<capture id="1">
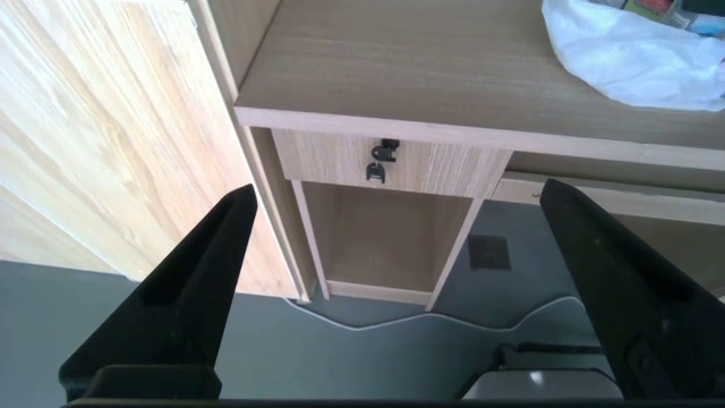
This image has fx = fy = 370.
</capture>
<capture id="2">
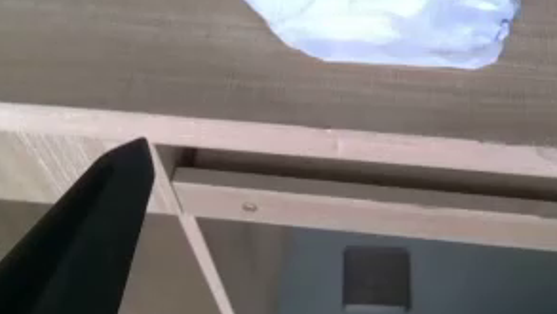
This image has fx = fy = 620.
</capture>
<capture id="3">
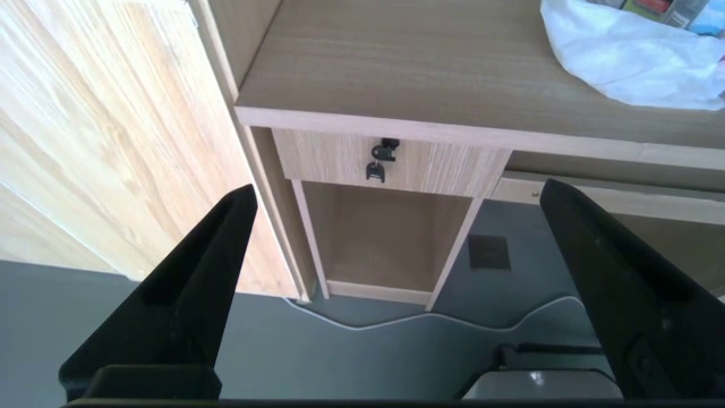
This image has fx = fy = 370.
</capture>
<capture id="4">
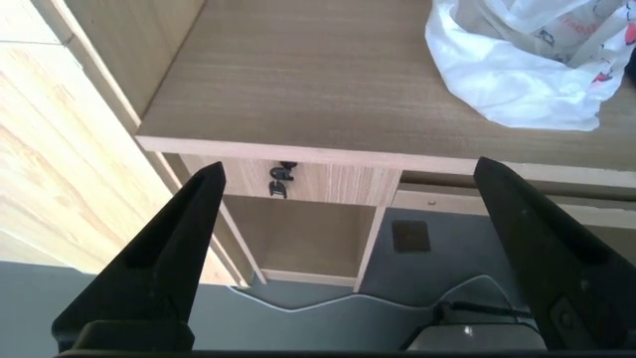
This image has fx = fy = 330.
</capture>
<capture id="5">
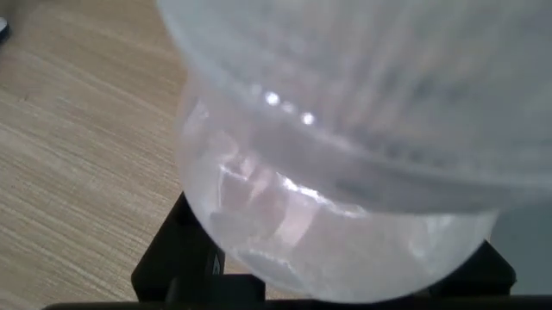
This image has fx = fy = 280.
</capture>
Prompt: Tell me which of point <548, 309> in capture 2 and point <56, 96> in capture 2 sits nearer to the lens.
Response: Point <56, 96> in capture 2.

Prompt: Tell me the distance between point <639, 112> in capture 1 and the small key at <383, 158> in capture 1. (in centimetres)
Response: 28.8 centimetres.

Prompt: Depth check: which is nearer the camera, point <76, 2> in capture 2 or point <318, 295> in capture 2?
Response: Point <76, 2> in capture 2.

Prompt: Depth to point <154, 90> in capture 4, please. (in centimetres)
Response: 41.4 centimetres.

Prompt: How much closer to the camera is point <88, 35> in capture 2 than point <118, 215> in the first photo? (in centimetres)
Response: 26.3 centimetres.

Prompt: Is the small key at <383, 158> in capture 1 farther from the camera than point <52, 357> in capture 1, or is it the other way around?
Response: Point <52, 357> in capture 1.

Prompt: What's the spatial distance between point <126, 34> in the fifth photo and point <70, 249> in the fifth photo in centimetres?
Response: 21.3 centimetres.

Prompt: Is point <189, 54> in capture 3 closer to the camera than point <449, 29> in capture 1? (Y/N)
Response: Y.

